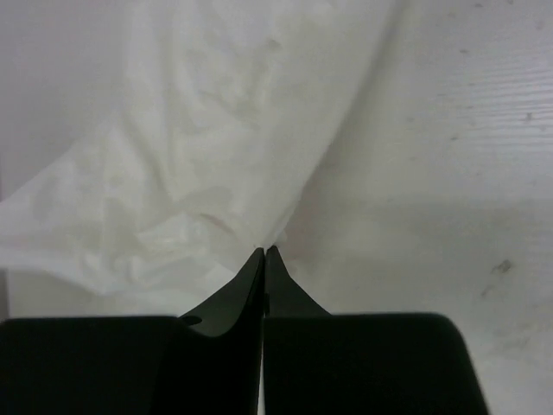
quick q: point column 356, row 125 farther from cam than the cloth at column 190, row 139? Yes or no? no
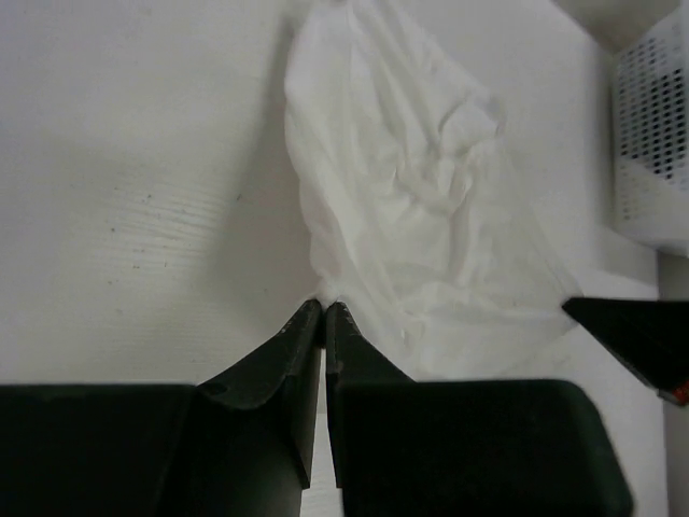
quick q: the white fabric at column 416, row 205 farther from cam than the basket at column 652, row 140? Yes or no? no
